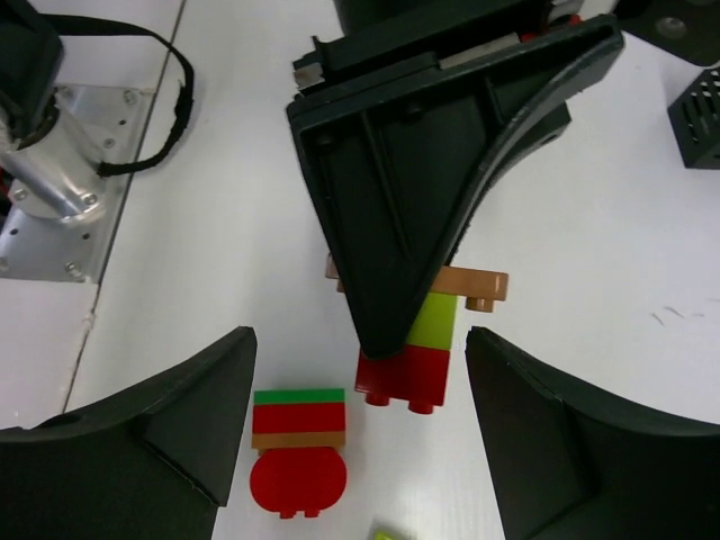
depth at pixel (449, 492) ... 31cm
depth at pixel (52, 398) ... 32cm
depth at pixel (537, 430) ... 9cm
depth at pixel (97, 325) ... 35cm
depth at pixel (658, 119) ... 45cm
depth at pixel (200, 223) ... 39cm
